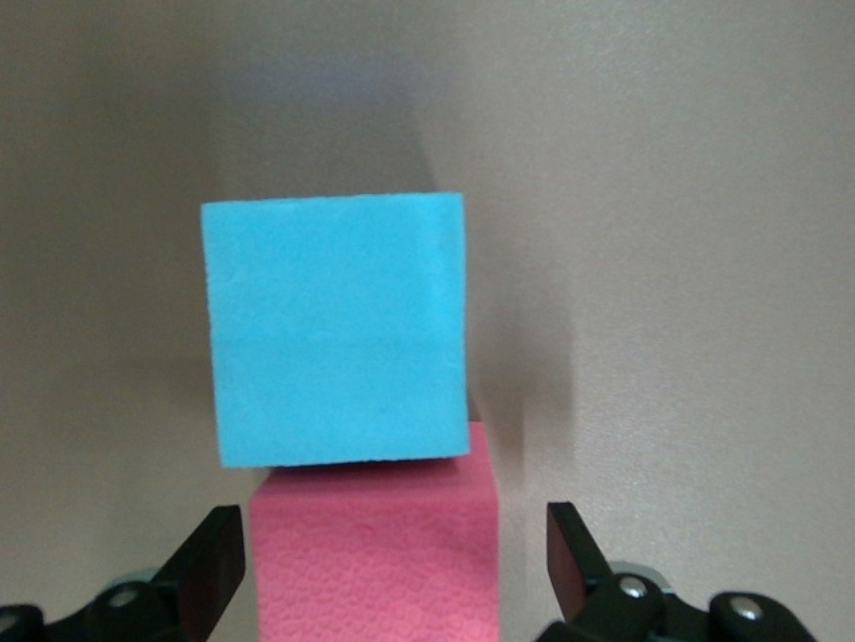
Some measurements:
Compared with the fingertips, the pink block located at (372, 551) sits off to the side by 0.3 cm to the left.
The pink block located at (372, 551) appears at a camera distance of 11.9 cm.
